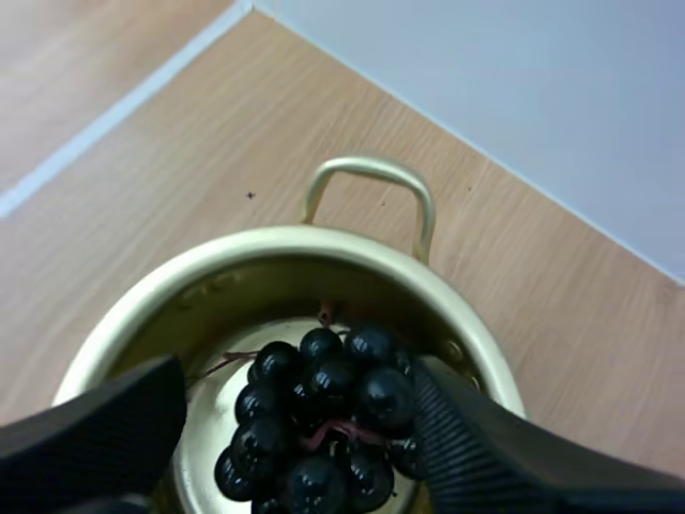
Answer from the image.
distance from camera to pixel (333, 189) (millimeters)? 255 mm
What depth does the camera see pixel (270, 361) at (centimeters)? 15.7 cm
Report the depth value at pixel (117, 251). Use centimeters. 23.5 cm
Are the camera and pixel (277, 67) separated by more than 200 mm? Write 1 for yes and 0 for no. 1
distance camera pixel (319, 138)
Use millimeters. 267 mm
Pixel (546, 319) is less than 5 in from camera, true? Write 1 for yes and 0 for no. 0
